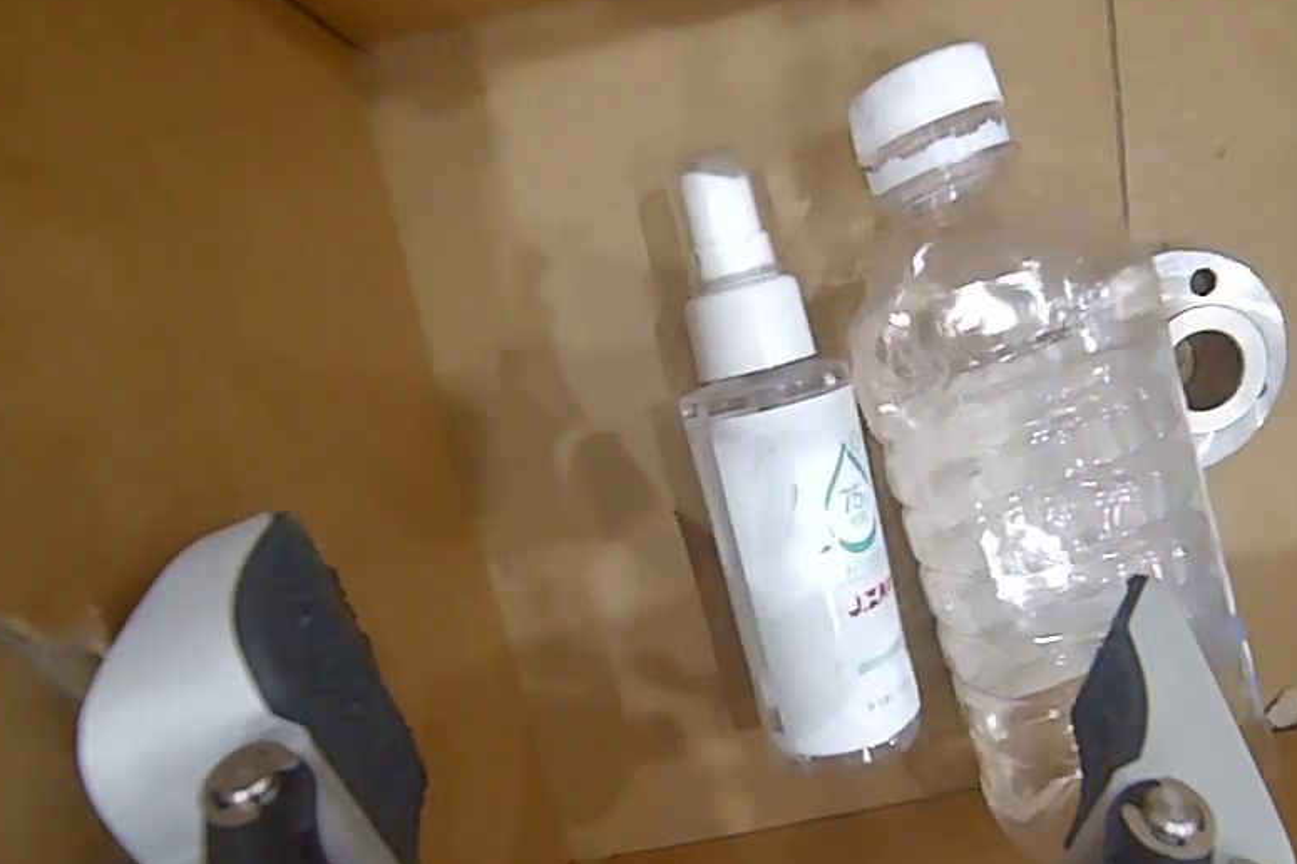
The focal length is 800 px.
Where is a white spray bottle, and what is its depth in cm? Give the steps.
Pixel: (797, 491)
Opposite edges: (703, 166), (862, 761)
Span in pixels = sqrt((862 - 703)^2 + (761 - 166)^2) = 616 px
Physical span: about 13.5 cm
Depth = focal length * physical span / span in pixels = 800 * 13.5 / 616 = 17.5 cm
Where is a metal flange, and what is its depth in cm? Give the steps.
Pixel: (1232, 349)
Opposite edges: (1210, 252), (1251, 440)
Span in pixels = sqrt((1251 - 1210)^2 + (440 - 252)^2) = 192 px
Physical span: about 4.6 cm
Depth = focal length * physical span / span in pixels = 800 * 4.6 / 192 = 19.2 cm
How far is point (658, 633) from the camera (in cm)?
21.6
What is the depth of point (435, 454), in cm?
19.4
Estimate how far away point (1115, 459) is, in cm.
16.0
